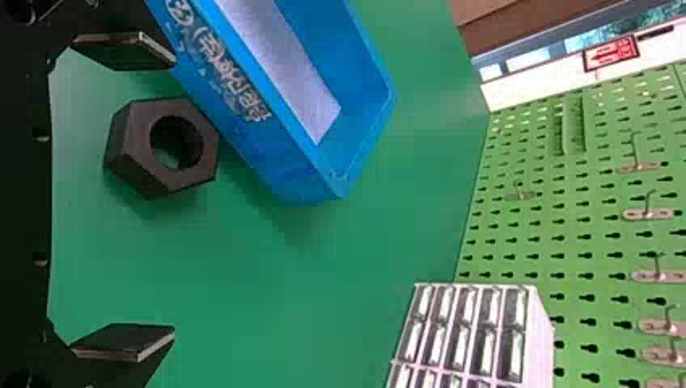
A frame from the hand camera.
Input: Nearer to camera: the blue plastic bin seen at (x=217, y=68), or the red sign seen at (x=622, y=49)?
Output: the blue plastic bin
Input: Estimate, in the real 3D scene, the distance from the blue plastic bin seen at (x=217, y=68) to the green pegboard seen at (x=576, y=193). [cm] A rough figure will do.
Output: 86 centimetres
